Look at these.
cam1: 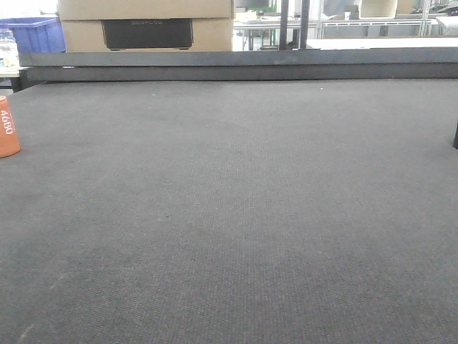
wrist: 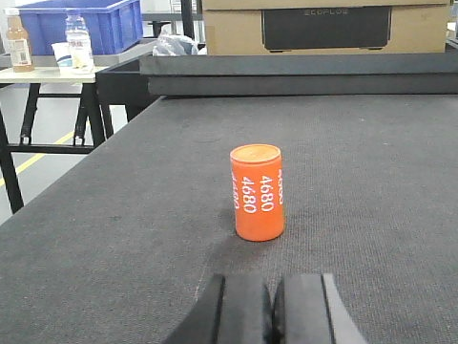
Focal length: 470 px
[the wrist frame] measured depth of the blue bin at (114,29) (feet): 5.0
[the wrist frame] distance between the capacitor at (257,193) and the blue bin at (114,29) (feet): 4.3
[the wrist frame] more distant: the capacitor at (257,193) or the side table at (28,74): side table
